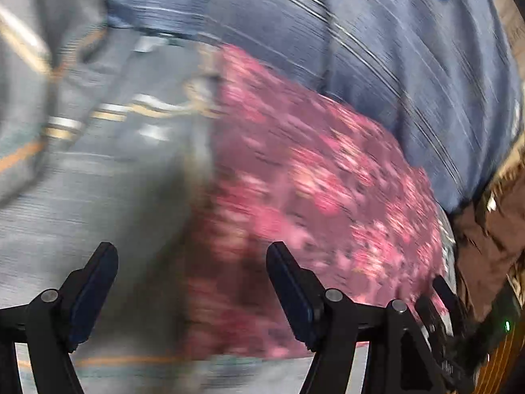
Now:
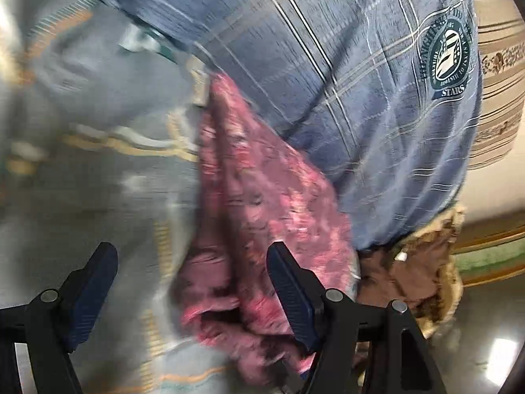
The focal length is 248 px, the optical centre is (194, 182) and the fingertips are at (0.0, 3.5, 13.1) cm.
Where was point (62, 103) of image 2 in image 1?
[91, 92]
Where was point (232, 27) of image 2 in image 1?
[221, 7]
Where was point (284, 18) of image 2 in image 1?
out of view
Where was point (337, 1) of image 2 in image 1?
out of view
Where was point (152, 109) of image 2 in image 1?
[168, 82]
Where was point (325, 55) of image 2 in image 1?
out of view
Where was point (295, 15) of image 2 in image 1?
out of view
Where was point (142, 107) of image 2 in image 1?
[160, 83]
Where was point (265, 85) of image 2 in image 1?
[277, 46]
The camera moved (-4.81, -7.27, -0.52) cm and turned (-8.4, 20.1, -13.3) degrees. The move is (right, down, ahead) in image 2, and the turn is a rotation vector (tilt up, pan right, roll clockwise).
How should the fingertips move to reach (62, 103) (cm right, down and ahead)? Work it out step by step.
Same point in image 1: (91, 92)
Lens distortion: too large to triangulate
Depth by eye ≈ 11.5 cm
Right of the camera ≈ -7.1 cm
Down from the camera ≈ -4.3 cm
Offset = (right, down, depth) - fingertips = (-7.1, -4.3, 11.5) - (0.0, 3.5, 13.1) = (-7.1, -7.8, -1.6) cm
Between the fingers? no
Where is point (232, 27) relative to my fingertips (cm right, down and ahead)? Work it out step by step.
Same point in image 1: (221, 7)
Lens distortion: too large to triangulate
Depth by eye ≈ 21.0 cm
Right of the camera ≈ 3.8 cm
Down from the camera ≈ -15.4 cm
Offset = (right, down, depth) - fingertips = (3.8, -15.4, 21.0) - (0.0, 3.5, 13.1) = (3.8, -18.9, 7.9) cm
Between the fingers? no
